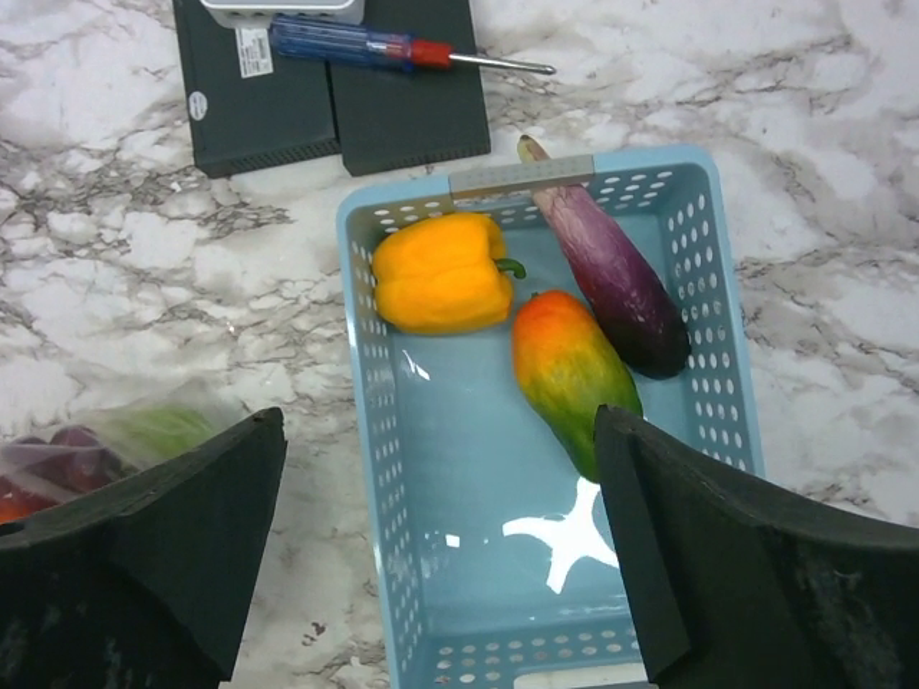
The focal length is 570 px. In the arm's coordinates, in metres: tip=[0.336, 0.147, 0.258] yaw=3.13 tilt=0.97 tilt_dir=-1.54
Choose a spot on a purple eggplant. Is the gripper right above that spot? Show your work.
Purple eggplant: at (636, 312)
Spot straight below the gripper: (478, 410)
Offset right in the image ≈ 0.095 m
Offset up in the image ≈ 0.056 m
Image right, in the arm's axes = (cos(yaw), sin(yaw)) = (cos(3.13), sin(3.13)) = (-1.000, 0.012)
Image up, in the arm's axes = (-sin(yaw), cos(yaw)) = (-0.012, -1.000)
Move = offset right × image right + offset up × image up = 0.095 × (-1.000, 0.012) + 0.056 × (-0.012, -1.000) = (-0.096, -0.055) m
Goal = tip + move = (0.336, 0.147) + (-0.096, -0.055) = (0.240, 0.092) m
Distance to move = √((-0.096)² + (-0.055)²) = 0.111 m
Lined up (within 0.02 m)? 0.111 ≥ 0.02, so no
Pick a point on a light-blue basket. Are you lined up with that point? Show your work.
Light-blue basket: at (474, 487)
Spot straight below the gripper: (478, 410)
Offset right in the image ≈ -0.003 m
Offset up in the image ≈ -0.052 m
Image right, in the arm's axes = (cos(yaw), sin(yaw)) = (cos(3.13), sin(3.13)) = (-1.000, 0.012)
Image up, in the arm's axes = (-sin(yaw), cos(yaw)) = (-0.012, -1.000)
Move = offset right × image right + offset up × image up = -0.003 × (-1.000, 0.012) + (-0.052) × (-0.012, -1.000) = (0.004, 0.052) m
Goal = tip + move = (0.336, 0.147) + (0.004, 0.052) = (0.340, 0.199) m
Distance to move = √(0.004² + 0.052²) = 0.052 m
Lined up (within 0.02 m)? 0.052 ≥ 0.02, so no
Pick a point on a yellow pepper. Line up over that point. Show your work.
Yellow pepper: at (438, 269)
Spot straight below the gripper: (478, 410)
Offset right in the image ≈ -0.019 m
Offset up in the image ≈ 0.082 m
Image right, in the arm's axes = (cos(yaw), sin(yaw)) = (cos(3.13), sin(3.13)) = (-1.000, 0.012)
Image up, in the arm's axes = (-sin(yaw), cos(yaw)) = (-0.012, -1.000)
Move = offset right × image right + offset up × image up = -0.019 × (-1.000, 0.012) + 0.082 × (-0.012, -1.000) = (0.018, -0.082) m
Goal = tip + move = (0.336, 0.147) + (0.018, -0.082) = (0.354, 0.065) m
Distance to move = √(0.018² + (-0.082)²) = 0.084 m
Lined up already (within 0.02 m)? 0.084 ≥ 0.02, so no
